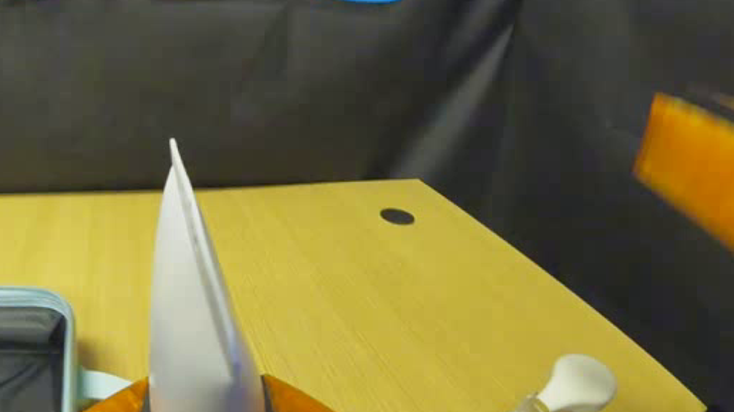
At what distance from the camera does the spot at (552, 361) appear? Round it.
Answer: 0.44 meters
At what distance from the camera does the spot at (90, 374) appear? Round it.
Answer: 0.25 meters
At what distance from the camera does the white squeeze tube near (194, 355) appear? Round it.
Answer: 0.08 meters
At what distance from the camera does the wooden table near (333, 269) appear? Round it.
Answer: 0.53 meters
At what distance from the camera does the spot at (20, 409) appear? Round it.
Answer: 0.22 meters
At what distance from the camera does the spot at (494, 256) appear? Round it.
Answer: 0.64 meters
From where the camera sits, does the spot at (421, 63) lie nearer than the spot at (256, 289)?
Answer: no
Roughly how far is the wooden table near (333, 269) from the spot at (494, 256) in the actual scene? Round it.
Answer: 0.25 meters
